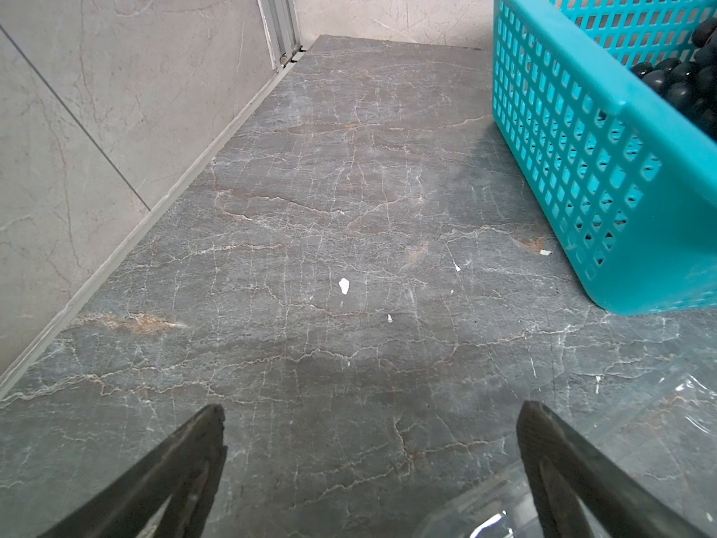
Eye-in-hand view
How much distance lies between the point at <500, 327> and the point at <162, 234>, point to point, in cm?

22.9 cm.

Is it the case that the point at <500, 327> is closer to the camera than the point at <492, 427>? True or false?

False.

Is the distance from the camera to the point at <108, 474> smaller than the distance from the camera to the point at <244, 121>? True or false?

True.

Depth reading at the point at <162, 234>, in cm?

21.8 cm.

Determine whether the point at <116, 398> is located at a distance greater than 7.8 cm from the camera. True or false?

True.

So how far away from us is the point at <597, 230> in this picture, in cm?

14.2 cm.

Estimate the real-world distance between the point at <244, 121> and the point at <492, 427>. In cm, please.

30.2 cm.

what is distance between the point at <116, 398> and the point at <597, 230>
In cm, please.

25.1 cm.

